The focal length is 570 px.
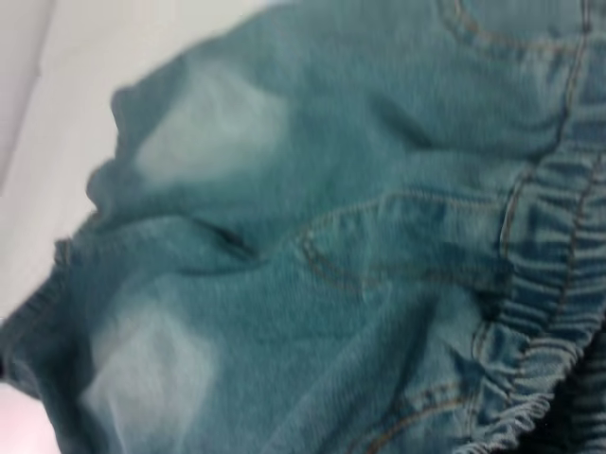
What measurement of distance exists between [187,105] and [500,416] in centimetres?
35.3

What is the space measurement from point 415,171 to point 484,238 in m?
0.05

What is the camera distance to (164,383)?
0.39 m

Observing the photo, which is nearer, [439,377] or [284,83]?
[439,377]

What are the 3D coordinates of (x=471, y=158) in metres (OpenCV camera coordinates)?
(0.070, -0.030, 0.248)

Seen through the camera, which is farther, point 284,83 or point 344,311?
point 284,83

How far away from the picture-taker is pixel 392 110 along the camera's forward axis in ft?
0.97

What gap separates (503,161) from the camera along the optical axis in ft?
0.78

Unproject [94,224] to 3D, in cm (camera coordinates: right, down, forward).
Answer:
(-20.2, -0.4, 54.2)

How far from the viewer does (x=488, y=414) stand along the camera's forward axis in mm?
219

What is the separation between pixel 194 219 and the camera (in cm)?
40.9

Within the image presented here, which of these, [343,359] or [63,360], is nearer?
[343,359]

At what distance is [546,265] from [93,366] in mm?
381

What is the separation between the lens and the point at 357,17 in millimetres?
324

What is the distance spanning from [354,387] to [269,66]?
225 mm

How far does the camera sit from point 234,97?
0.42 metres

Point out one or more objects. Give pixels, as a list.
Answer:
- ruffled band (549, 313)

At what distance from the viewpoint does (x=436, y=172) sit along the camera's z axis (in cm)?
25.1
